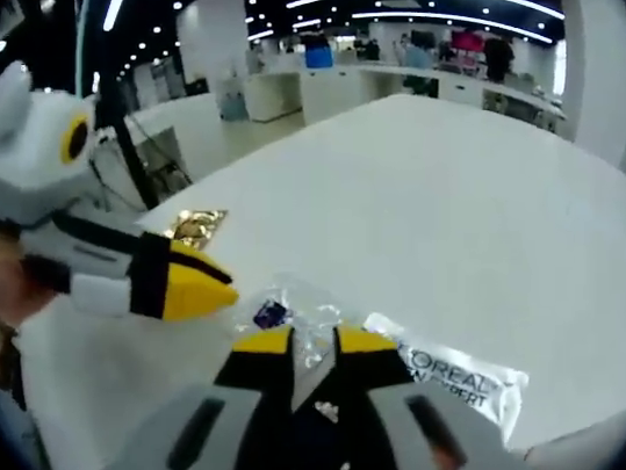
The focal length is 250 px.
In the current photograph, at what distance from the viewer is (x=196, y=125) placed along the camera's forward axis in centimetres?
155.5

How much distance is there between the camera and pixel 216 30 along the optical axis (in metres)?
2.677

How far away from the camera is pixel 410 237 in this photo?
0.201m

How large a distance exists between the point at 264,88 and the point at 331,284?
11.478 feet

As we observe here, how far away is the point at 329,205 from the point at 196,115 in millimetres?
1776

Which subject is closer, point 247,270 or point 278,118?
point 247,270

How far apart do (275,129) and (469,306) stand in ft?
10.256

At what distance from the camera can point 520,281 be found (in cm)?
14.4

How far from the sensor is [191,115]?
1.480m

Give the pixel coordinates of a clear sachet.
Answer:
(453, 378)

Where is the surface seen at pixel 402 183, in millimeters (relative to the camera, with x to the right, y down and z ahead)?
(105, -59, 266)

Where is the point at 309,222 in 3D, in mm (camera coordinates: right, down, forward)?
(-3, -12, 231)

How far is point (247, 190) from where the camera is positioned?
0.948 feet

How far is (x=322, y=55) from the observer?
225.5 centimetres

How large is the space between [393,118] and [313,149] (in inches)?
9.38

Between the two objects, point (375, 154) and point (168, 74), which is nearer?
point (375, 154)

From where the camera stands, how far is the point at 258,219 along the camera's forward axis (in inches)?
9.54
